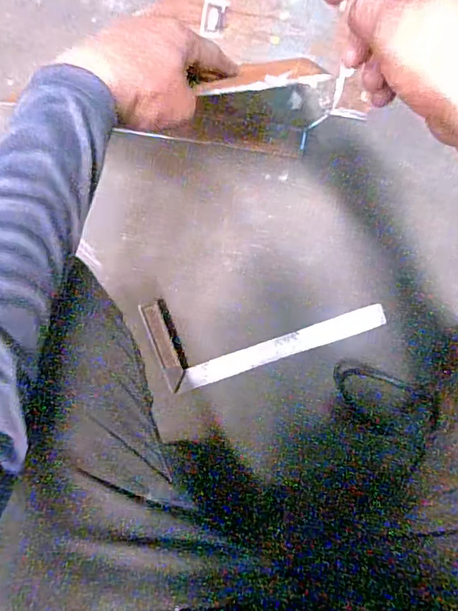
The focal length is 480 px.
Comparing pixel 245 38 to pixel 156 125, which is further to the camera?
pixel 245 38

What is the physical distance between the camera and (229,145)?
627 mm

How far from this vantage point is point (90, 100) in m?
0.305

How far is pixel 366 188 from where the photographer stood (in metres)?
0.618

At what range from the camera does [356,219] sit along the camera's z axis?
0.631m

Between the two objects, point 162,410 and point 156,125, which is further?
point 162,410

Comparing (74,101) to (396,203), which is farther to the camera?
(396,203)

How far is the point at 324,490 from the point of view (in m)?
0.534

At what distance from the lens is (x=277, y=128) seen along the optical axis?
2.029 ft

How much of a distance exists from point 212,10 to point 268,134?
15.9 centimetres

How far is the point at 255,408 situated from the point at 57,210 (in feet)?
1.379

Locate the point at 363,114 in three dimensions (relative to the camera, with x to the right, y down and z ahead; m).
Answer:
(0.165, -0.231, 0.596)

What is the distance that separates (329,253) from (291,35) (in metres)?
0.268

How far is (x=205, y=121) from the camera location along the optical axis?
616mm

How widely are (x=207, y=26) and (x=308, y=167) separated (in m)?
0.208

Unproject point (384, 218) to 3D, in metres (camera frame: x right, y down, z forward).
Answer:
(0.201, -0.110, 0.615)

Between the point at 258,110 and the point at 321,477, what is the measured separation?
45.6 cm

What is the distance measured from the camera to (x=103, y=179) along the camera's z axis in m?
0.620

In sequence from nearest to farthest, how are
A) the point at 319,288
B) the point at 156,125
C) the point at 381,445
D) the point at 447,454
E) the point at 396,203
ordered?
1. the point at 156,125
2. the point at 447,454
3. the point at 381,445
4. the point at 396,203
5. the point at 319,288

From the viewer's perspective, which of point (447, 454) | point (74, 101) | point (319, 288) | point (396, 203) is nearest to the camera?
point (74, 101)

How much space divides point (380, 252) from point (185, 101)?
355 millimetres

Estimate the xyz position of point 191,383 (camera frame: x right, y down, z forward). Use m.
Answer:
(-0.049, 0.106, 0.634)

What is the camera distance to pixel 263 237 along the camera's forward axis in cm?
66.2
